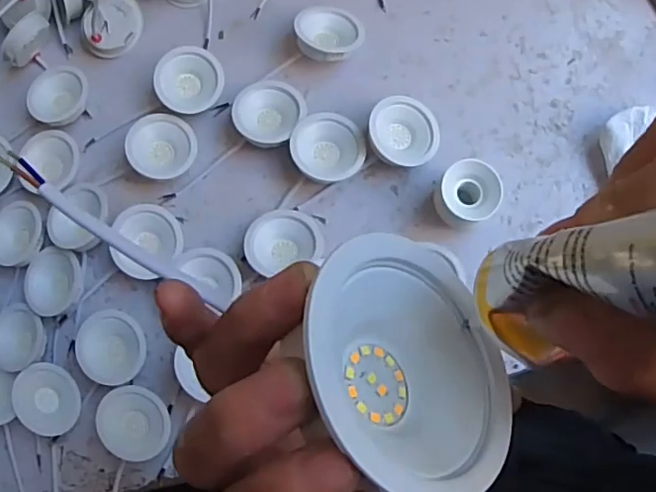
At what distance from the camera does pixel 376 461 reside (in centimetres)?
12.3

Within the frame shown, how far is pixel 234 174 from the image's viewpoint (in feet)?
1.989

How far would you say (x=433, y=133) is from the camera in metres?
0.585

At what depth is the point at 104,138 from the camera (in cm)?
62.3

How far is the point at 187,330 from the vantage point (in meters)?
0.161

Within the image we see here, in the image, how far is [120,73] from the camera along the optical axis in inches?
25.10

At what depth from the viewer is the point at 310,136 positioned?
575 mm

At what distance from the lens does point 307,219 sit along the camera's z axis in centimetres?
59.4
